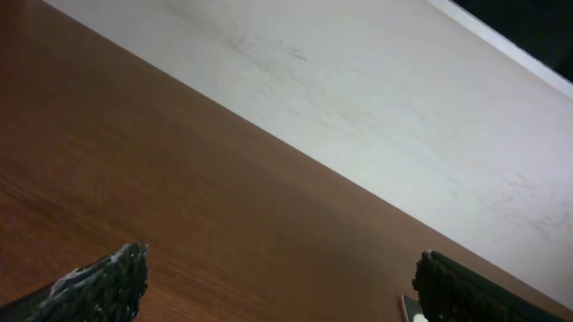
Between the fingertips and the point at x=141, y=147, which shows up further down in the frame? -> In the frame, the fingertips appear further down.
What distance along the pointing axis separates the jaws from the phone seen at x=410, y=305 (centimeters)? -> About 20.5 cm, forward only.
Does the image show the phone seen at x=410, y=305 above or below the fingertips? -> In the image, the phone seen at x=410, y=305 is below the fingertips.
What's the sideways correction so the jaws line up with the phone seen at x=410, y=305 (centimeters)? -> 17.4 cm to the right to line up with the phone seen at x=410, y=305.
